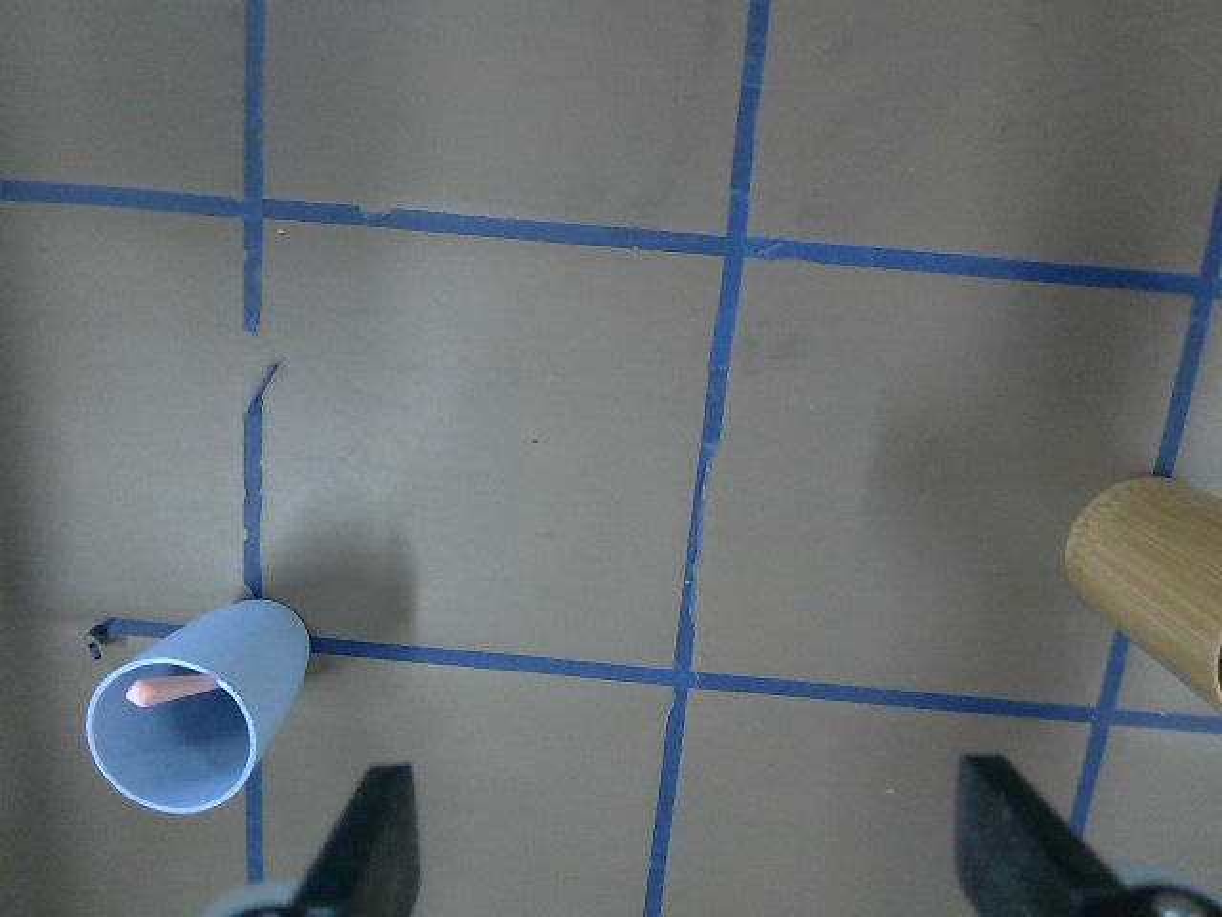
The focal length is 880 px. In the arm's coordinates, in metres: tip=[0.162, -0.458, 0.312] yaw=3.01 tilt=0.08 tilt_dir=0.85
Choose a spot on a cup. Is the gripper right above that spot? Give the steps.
Cup: at (189, 719)
Spot straight below the gripper: (665, 473)
Error right in the picture ≈ -0.248 m
Error up in the picture ≈ -0.120 m
Picture right, in the arm's axes = (cos(yaw), sin(yaw)) = (cos(3.01), sin(3.01)) = (-0.991, 0.131)
Picture up, in the arm's axes = (-sin(yaw), cos(yaw)) = (-0.131, -0.991)
Move = error right × picture right + error up × picture up = -0.248 × (-0.991, 0.131) + (-0.120) × (-0.131, -0.991) = (0.261, 0.086) m
Target = tip + move = (0.162, -0.458) + (0.261, 0.086) = (0.423, -0.372) m
Distance to move = √(0.261² + 0.086²) = 0.275 m
Lined up (within 0.02 m)? 0.275 ≥ 0.02, so no
